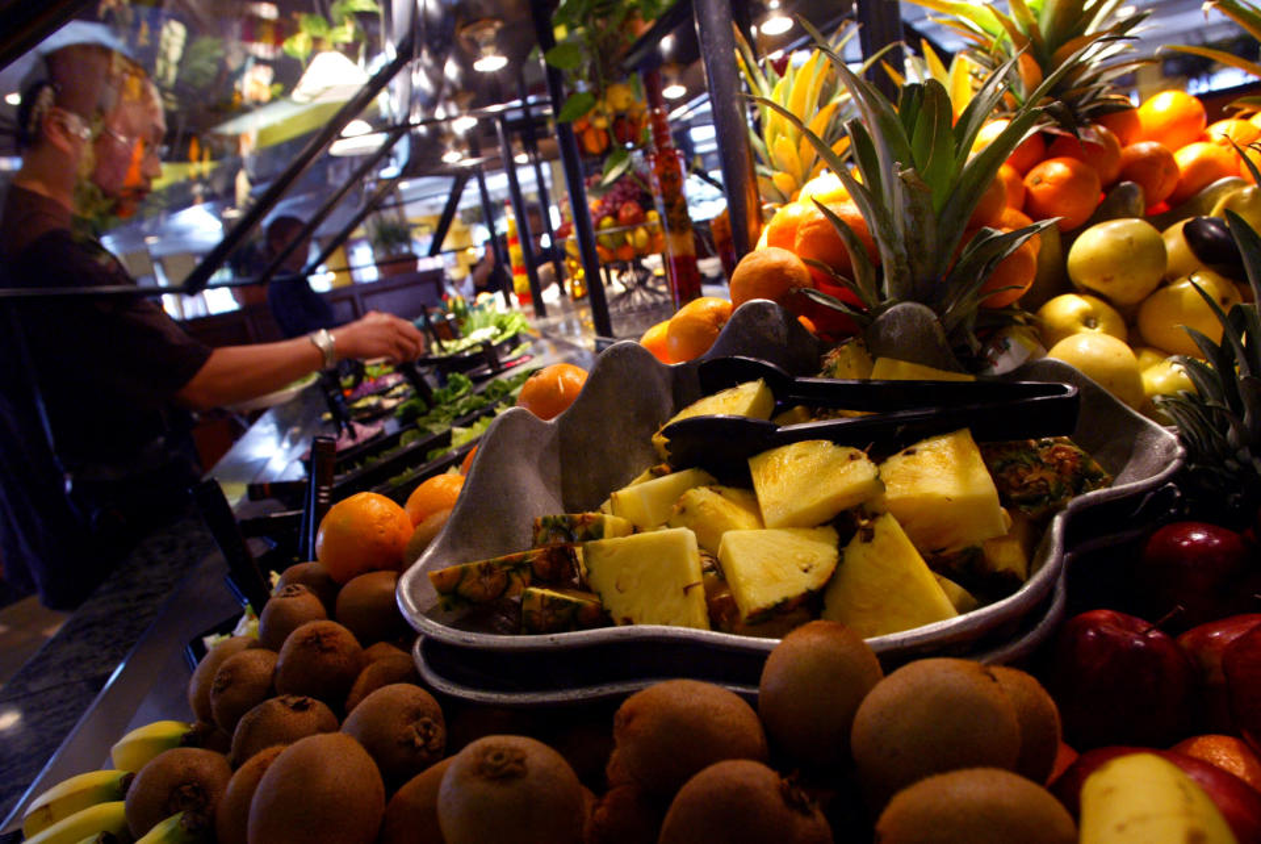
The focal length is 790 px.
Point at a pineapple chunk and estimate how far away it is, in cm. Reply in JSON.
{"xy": [505, 576], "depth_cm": 38.8}
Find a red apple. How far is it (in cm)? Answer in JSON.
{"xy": [1119, 681], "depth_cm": 33.7}
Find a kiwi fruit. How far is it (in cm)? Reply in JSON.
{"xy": [976, 810], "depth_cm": 22.6}
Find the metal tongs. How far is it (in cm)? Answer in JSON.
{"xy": [875, 397], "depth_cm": 43.6}
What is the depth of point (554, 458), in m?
0.524
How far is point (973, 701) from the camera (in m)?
0.257
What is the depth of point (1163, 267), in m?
0.646
